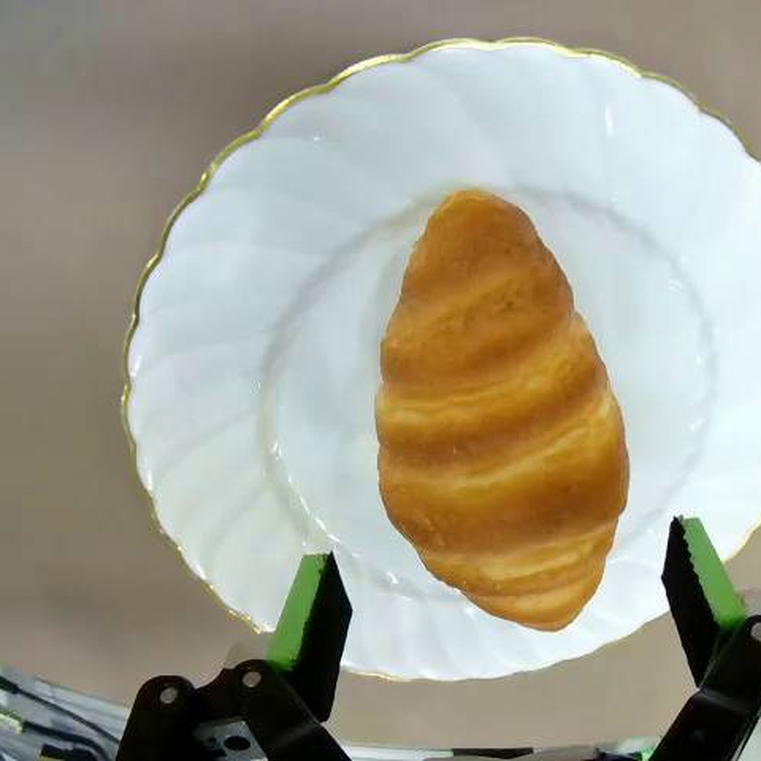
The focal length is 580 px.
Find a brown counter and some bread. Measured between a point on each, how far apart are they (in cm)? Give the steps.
Brown counter: pixel (42, 159), depth ≈ 12.4 cm
Bread: pixel (501, 413), depth ≈ 13.4 cm
Offset in the image plane ≈ 14.6 cm
Depth offset = 13.4 − 12.4 = 1.0 cm
Straight-line distance = √(offset in the image plane² + depth offset²) = √(14.6² + 1.0²) = 14.6 cm
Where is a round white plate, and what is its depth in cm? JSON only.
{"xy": [249, 317], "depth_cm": 14.5}
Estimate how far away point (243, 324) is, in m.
0.146
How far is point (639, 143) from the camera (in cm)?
13.6
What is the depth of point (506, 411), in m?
0.134
